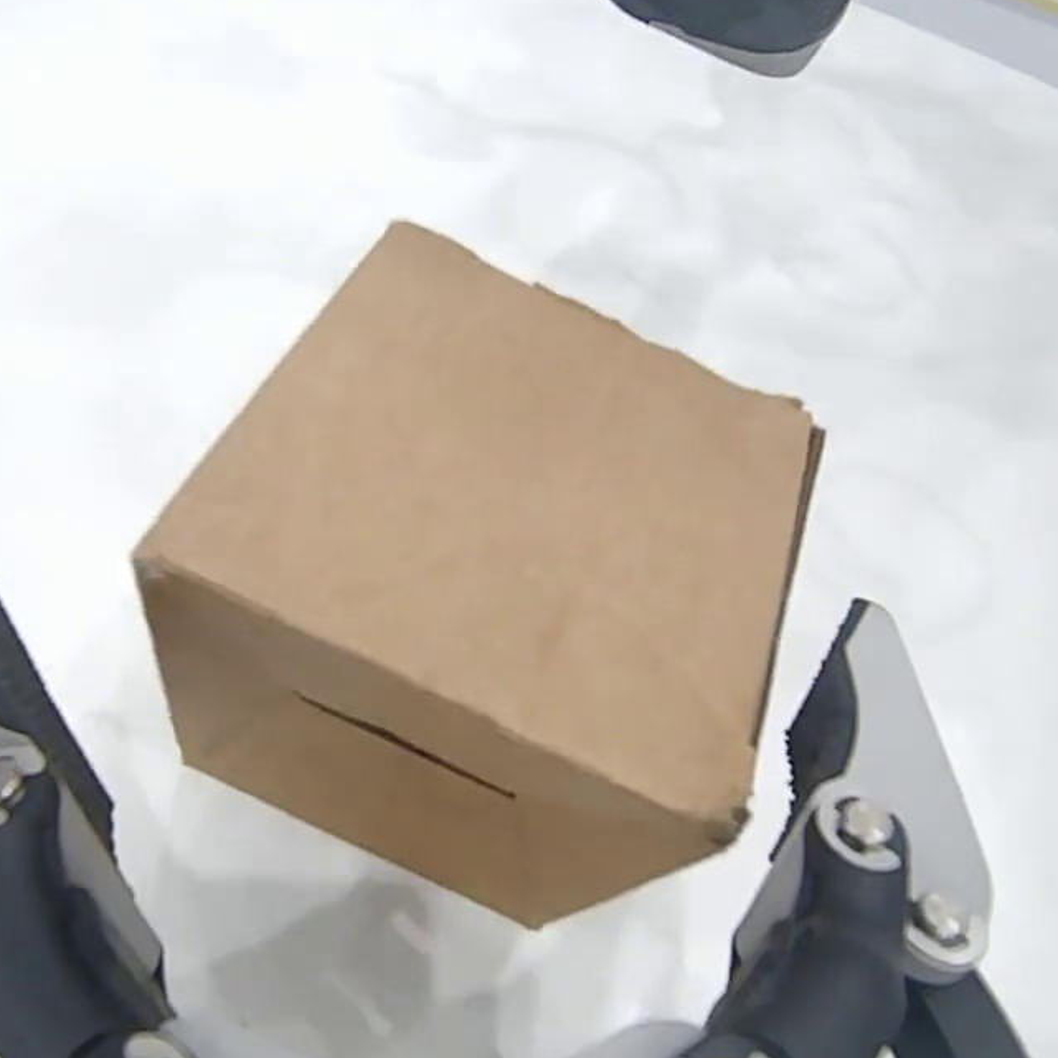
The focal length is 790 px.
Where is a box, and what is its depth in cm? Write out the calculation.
Location: (464, 596)
Edge pixels: (208, 452), (763, 711)
Apparent size = sqrt((763 - 208)^2 + (711 - 452)^2) = 612 px
Actual size: about 7.5 cm
Depth = focal length * actual size / apparent size = 790 * 7.5 / 612 = 9.7 cm
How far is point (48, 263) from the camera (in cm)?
22.4
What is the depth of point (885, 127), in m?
0.393
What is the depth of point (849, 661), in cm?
10.6
